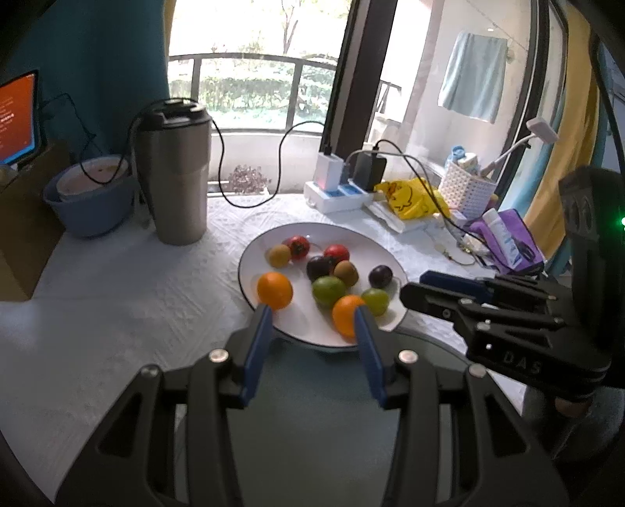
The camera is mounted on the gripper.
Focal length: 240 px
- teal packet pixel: not in this picture
- direct distance the surface at column 367, row 254–the surface at column 193, row 190: 22.0 centimetres
- white plate position in the image: column 372, row 245
- steel tumbler visible: yes
- farther object (the surface at column 389, row 339 | the surface at column 156, row 283): the surface at column 156, row 283
